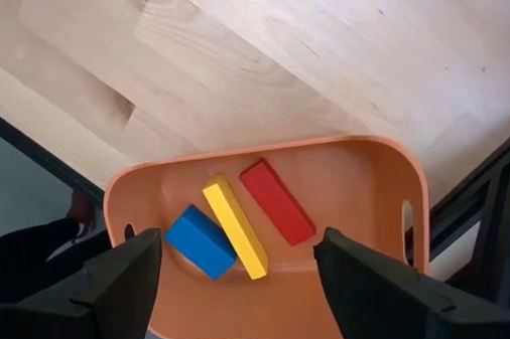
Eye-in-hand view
Only counting the approach direction, the long blue block at (195,235) is forward of the fingertip plane by 0.148 metres.
The hand is nearer to either the orange tray at (352,176) or the long yellow block at (217,191), and that one is the long yellow block.
To be in line with the red block at (264,185), the fingertips should slide 0.032 metres right.
Only counting the approach direction, the red block at (264,185) is forward of the fingertip plane by 0.153 metres.
I need to move sideways to line up with the long blue block at (195,235), and the move is 0.025 metres left.
